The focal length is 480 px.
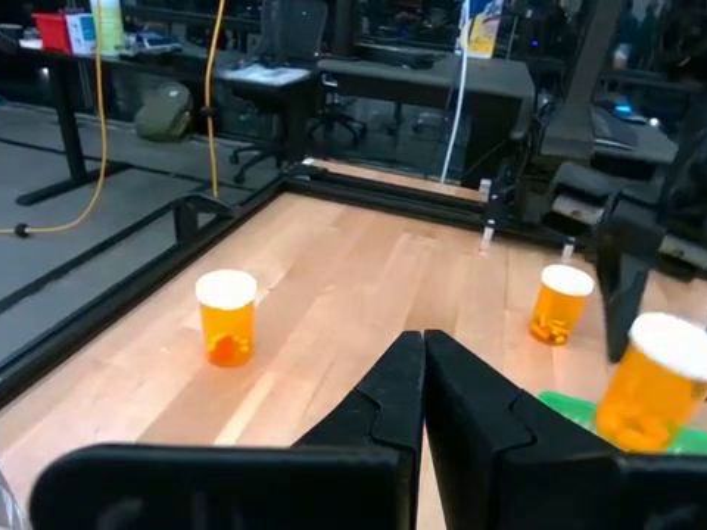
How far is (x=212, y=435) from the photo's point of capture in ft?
1.07

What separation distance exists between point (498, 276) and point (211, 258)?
13.24 inches

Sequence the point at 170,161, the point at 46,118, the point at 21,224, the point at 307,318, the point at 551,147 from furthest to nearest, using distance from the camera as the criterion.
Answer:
the point at 46,118, the point at 170,161, the point at 21,224, the point at 551,147, the point at 307,318

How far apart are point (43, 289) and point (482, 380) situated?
2258 mm

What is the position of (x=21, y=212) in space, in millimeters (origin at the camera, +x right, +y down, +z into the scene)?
(-1761, -278, 2545)

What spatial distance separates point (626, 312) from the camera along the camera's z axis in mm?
257

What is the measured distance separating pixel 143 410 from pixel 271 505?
0.35 meters

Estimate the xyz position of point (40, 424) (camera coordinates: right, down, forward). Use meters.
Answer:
(-0.211, 0.108, 0.322)

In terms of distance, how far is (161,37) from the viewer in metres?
2.49

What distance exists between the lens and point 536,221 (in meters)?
0.65

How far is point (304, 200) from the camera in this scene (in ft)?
2.34

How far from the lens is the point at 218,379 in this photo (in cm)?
37.4

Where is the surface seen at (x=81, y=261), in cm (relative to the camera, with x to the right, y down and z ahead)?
(-120.1, -1.6, 212.0)

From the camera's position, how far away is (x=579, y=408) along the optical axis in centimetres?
30.3

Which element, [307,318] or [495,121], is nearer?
[307,318]

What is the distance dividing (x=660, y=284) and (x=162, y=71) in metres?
2.21

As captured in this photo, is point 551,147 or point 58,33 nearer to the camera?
point 551,147

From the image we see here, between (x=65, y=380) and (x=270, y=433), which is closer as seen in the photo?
(x=270, y=433)

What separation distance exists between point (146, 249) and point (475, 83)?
1.84 m

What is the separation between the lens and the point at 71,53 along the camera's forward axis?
2.13 m

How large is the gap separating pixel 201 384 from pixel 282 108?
208.3 centimetres

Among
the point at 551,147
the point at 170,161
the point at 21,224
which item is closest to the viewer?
the point at 551,147

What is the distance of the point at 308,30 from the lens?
120.79 inches
